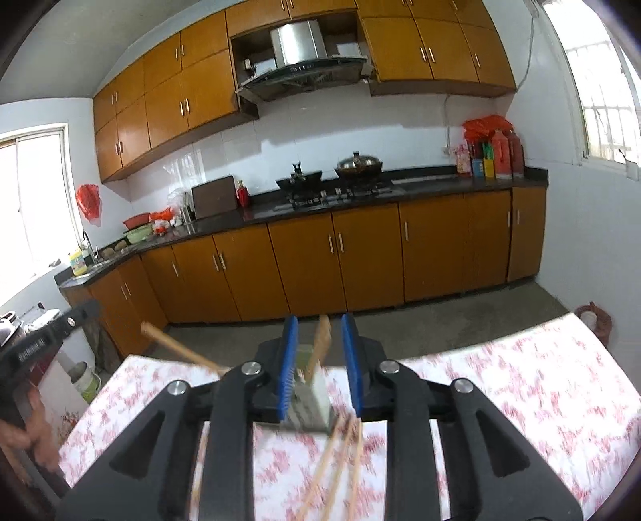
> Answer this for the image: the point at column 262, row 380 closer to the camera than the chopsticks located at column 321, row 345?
yes
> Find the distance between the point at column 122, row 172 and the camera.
about 1.65 m
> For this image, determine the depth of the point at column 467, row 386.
about 0.07 m
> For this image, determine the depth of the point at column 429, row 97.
about 1.47 m
